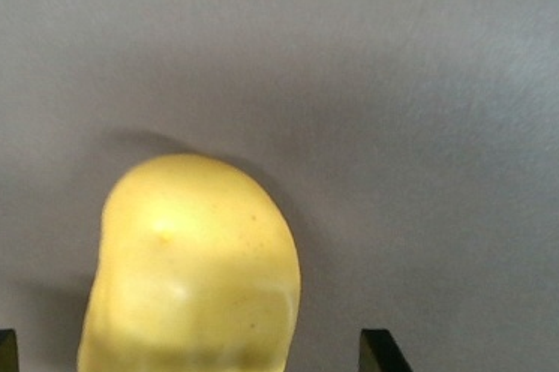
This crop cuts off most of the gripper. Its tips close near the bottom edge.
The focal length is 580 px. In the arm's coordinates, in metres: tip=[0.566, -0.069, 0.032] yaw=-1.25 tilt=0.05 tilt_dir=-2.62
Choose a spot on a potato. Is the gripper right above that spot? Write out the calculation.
Potato: pixel (188, 317)
Spot straight below the gripper: (190, 368)
Offset right in the image ≈ 0.001 m
Offset up in the image ≈ 0.026 m
Image right, in the arm's axes = (cos(yaw), sin(yaw)) = (cos(-1.25), sin(-1.25)) = (0.315, -0.949)
Image up, in the arm's axes = (-sin(yaw), cos(yaw)) = (0.949, 0.315)
Move = offset right × image right + offset up × image up = 0.001 × (0.315, -0.949) + 0.026 × (0.949, 0.315) = (0.025, 0.007) m
Goal = tip + move = (0.566, -0.069) + (0.025, 0.007) = (0.591, -0.062) m
Distance to move = √(0.025² + 0.007²) = 0.026 m
Lined up (within 0.02 m)? 0.026 ≥ 0.02, so no
